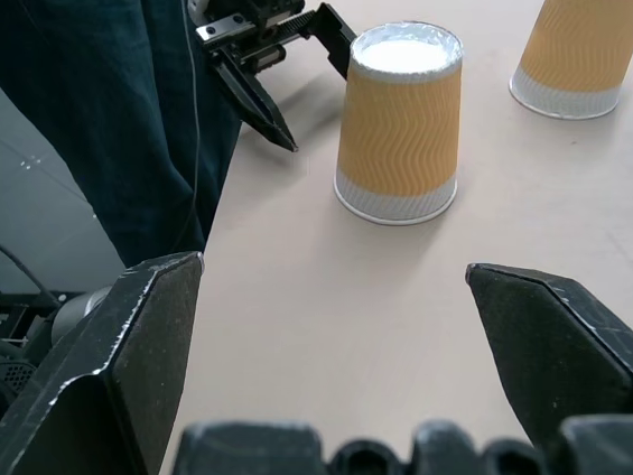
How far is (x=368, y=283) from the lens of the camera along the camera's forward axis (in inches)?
8.88

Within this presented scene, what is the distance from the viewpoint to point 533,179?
0.868 ft

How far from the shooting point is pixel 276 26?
282mm

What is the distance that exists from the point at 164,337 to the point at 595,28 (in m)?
0.299

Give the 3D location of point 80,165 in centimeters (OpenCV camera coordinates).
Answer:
(-36.8, -11.3, 67.9)

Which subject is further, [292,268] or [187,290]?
[292,268]

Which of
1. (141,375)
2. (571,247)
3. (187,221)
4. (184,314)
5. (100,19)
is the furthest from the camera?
(187,221)

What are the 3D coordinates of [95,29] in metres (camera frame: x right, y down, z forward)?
(-0.258, -0.243, 0.511)

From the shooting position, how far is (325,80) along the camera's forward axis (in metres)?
0.351

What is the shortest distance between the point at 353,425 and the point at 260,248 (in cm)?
10.8

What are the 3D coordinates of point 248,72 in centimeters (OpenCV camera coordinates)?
(-4.2, -10.2, 27.4)

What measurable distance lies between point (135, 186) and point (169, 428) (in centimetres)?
66.5

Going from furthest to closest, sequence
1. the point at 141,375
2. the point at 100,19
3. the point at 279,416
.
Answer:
the point at 100,19 > the point at 279,416 > the point at 141,375

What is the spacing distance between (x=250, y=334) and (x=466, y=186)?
0.501ft

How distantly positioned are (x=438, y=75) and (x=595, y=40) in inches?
5.30

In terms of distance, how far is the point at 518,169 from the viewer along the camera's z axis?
0.271 meters

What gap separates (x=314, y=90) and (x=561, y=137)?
17.5 centimetres

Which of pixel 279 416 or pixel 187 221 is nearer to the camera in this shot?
pixel 279 416

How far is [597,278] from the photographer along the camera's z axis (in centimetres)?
21.7

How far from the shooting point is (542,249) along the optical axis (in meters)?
0.231

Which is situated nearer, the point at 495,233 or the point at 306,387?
the point at 306,387

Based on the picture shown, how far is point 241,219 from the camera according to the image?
0.852 feet

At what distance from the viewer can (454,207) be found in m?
0.255
